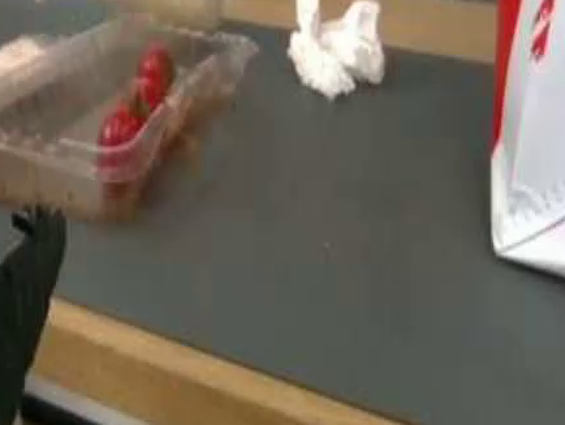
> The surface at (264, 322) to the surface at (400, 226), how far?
It comes to 9.3 cm.
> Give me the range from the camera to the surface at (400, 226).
The depth is 30.3 cm.
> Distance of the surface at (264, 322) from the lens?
24.0 cm or so.
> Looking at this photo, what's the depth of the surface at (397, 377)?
Approximately 22.0 cm.
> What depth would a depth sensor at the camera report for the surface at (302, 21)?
The camera is 48.2 cm from the surface at (302, 21).
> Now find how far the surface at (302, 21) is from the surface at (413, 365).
29.8 cm or so.
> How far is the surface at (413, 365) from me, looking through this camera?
Roughly 22.5 cm.
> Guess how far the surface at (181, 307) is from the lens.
Around 24.5 cm.
